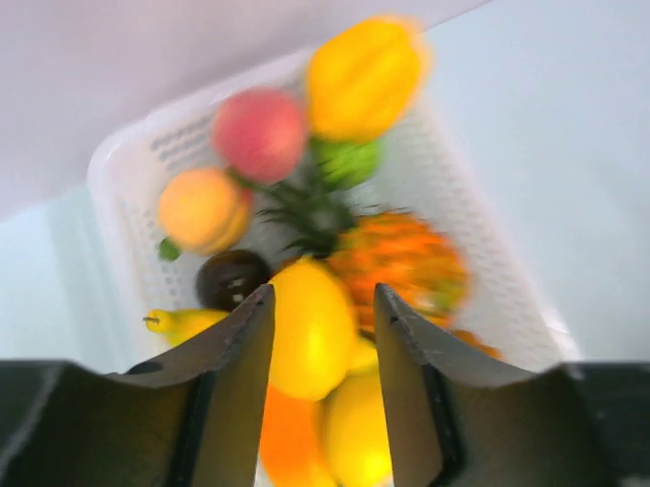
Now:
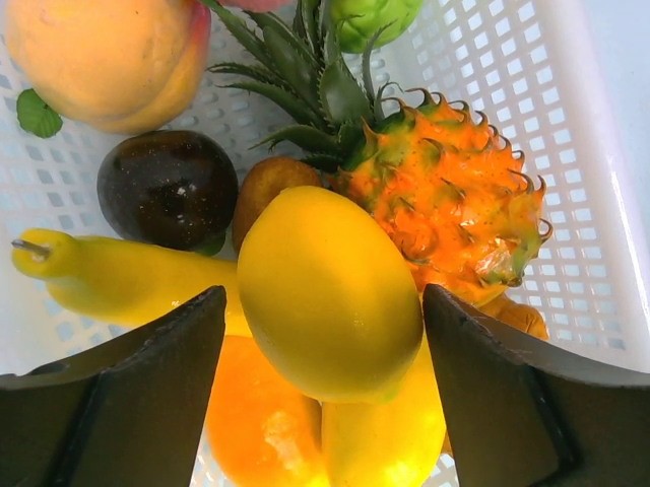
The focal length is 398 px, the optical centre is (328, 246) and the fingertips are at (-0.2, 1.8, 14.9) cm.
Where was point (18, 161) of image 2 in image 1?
[157, 273]
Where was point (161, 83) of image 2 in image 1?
[226, 225]
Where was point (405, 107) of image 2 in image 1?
[358, 217]
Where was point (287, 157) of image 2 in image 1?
[297, 255]
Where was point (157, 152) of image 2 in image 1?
[226, 262]
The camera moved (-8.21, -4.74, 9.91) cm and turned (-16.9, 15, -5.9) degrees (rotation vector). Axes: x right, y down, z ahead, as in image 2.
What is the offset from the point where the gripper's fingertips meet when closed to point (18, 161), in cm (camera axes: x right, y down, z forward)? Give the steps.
In image 1: (157, 273)
Lens distortion: small
Without the rotation = (157, 273) rotated by (16.9, -15, 5.9) degrees = (9, 120)
Shift in y = 120 - 161 = -41 px
Pixels from centre = 120 - 246 = -126 px
Depth = (focal length * move down - pixels from centre * move ahead) / shift = (398 * (-4.74) - (-126) * 9.91) / (-41) = (-1886.52 - (-1248.66)) / (-41) = -637.86 / (-41) = 15.6 cm
Right of the camera ≈ -12.3 cm
Down from the camera ≈ -3.4 cm
Offset = (right, down, depth) - fingertips = (-12.3, -3.4, 15.6) - (-0.2, 1.8, 14.9) = (-12.1, -5.2, 0.7) cm
Would the fingertips close on that exact spot? no
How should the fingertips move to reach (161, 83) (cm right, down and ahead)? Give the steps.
In image 1: (226, 225)
Lens distortion: small
Without the rotation = (226, 225) rotated by (16.9, -15, 5.9) degrees = (101, 72)
Shift in x = 101 - 161 = -60 px
Pixels from centre = 101 - 328 = -227 px
Depth = (focal length * move right - pixels from centre * move ahead) / shift = (398 * (-8.21) - (-227) * 9.91) / (-60) = (-3267.58 - (-2249.57)) / (-60) = -1018.01 / (-60) = 17.0 cm
Right of the camera = (x - centre x) * depth / focal length = (161 - 328) * 17.0 / 398 = -7.1 cm
Down from the camera = (y - centre y) * depth / focal length = (83 - 246) * 17.0 / 398 = -7.0 cm
Offset = (right, down, depth) - fingertips = (-7.1, -7.0, 17.0) - (-0.2, 1.8, 14.9) = (-6.9, -8.8, 2.1) cm
Would the fingertips close on that exact spot? no
